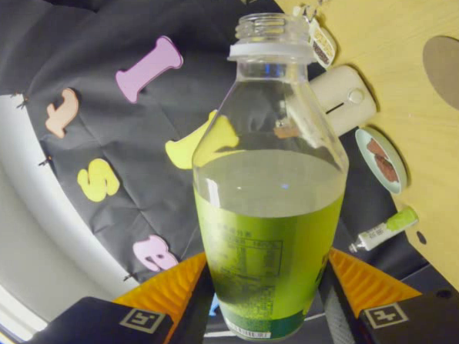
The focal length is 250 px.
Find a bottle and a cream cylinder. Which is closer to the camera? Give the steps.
Bottle: at (268, 189), depth ≈ 7.1 cm
Cream cylinder: at (345, 97), depth ≈ 41.4 cm
Compare the depths: 7.1 < 41.4
Closer to the camera: bottle
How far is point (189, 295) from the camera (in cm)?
7.8
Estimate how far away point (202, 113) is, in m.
0.791
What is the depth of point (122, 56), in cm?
76.8
